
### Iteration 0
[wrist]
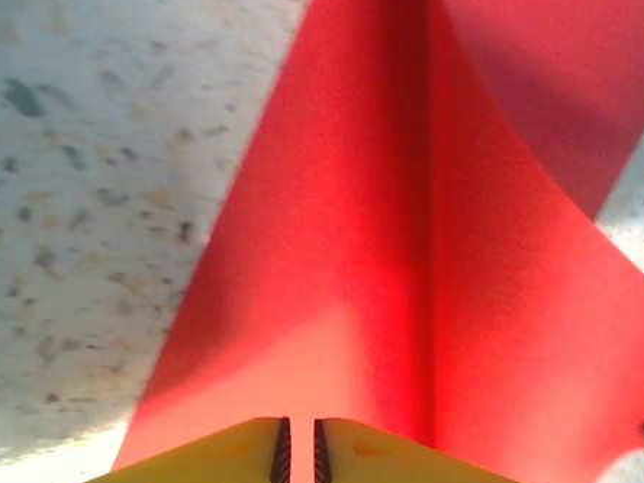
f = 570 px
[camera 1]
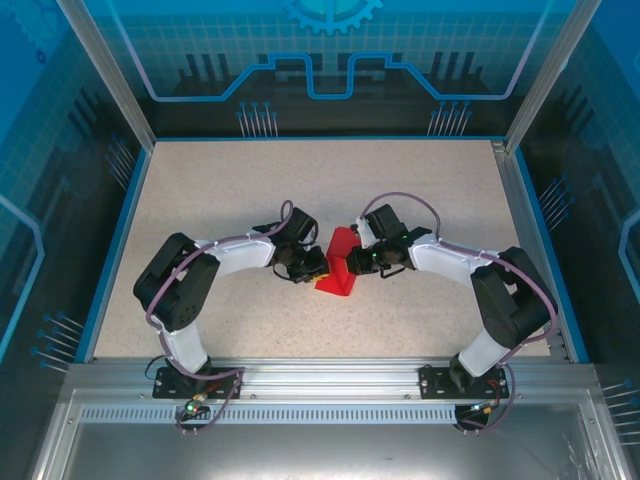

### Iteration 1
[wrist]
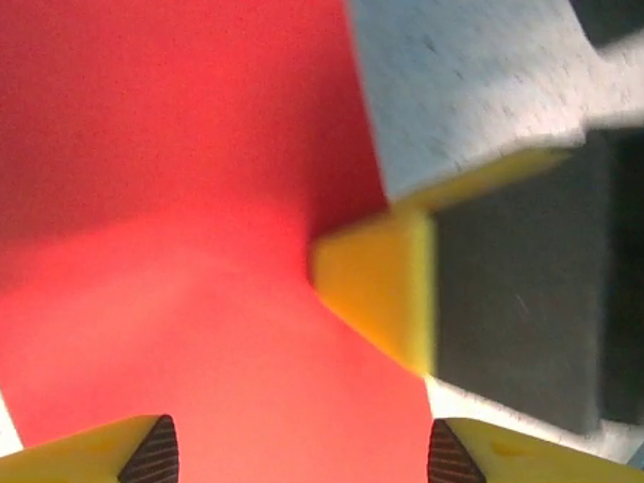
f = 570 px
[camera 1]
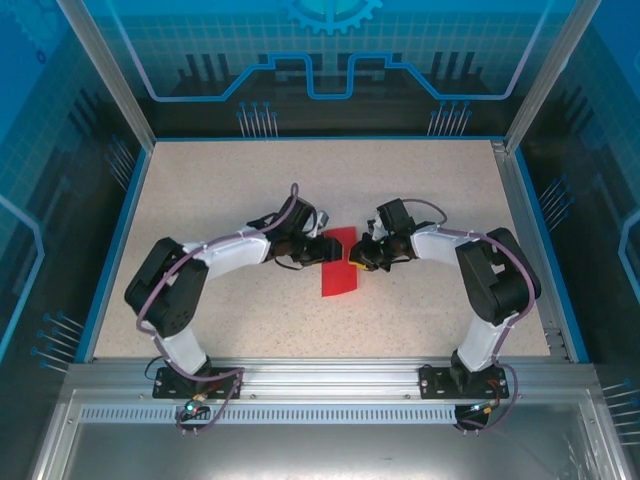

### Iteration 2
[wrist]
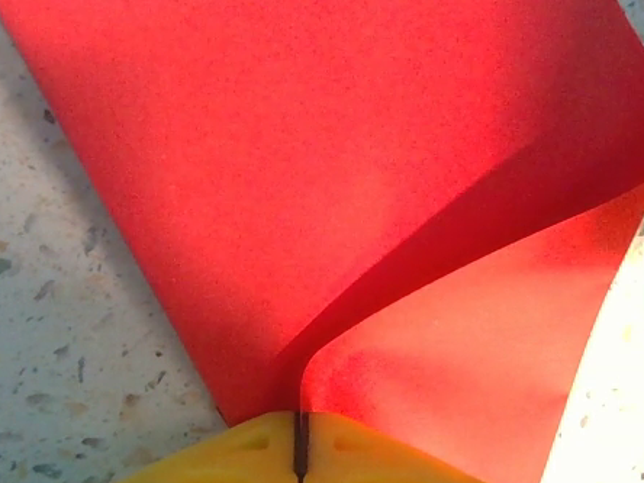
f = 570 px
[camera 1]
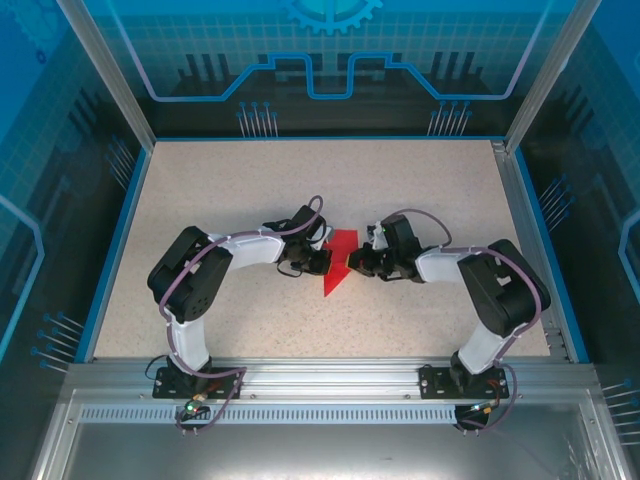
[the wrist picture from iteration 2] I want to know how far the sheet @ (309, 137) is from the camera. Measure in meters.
approx. 0.087 m
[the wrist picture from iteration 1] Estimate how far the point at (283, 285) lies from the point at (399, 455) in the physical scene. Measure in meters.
approx. 0.070 m
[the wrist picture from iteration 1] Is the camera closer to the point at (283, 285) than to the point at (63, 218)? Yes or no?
no
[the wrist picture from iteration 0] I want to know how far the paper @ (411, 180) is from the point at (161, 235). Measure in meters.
approx. 0.048 m
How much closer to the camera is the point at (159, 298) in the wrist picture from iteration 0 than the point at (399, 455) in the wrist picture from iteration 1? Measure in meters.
0.088 m
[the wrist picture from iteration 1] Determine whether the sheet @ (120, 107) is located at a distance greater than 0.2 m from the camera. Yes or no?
no
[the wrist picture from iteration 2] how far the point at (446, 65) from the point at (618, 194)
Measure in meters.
approx. 0.049 m
